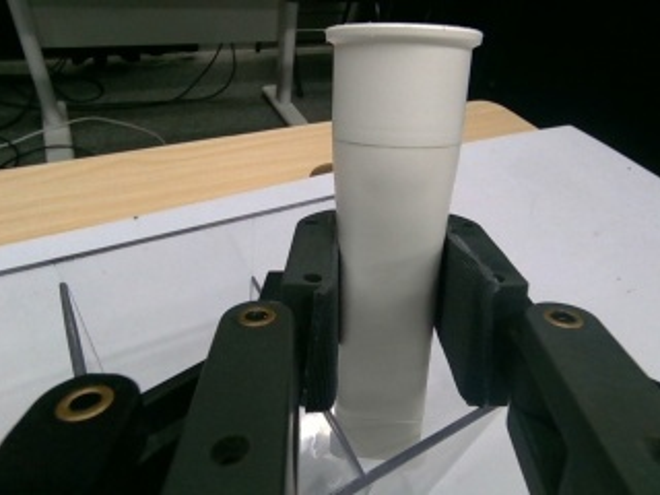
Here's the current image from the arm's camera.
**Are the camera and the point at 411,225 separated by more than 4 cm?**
yep

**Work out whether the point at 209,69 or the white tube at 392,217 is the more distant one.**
the point at 209,69

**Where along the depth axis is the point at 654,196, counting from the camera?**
34.2 cm

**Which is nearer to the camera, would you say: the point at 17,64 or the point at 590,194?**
the point at 590,194

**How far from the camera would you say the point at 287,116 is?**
163.5 cm

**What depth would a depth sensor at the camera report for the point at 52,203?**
28.3 cm

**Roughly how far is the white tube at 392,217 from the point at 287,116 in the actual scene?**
162.4 cm

